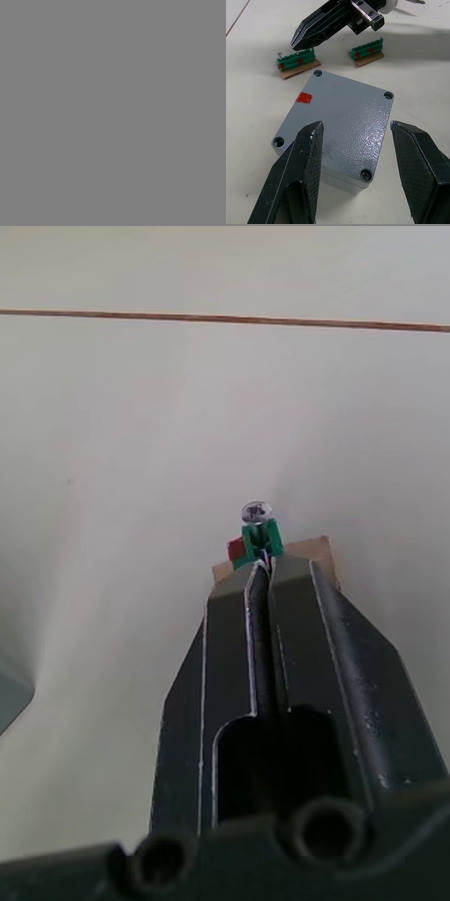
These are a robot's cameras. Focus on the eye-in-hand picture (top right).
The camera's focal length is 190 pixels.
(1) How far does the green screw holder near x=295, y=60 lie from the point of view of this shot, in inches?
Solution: 8.7 in.
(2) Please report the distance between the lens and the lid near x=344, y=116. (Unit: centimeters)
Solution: 13.6 cm.
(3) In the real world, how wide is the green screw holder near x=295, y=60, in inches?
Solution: 0.6 in.
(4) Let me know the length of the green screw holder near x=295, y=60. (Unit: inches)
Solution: 1.9 in.
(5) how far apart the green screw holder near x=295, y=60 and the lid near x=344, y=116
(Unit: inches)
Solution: 4.8 in.
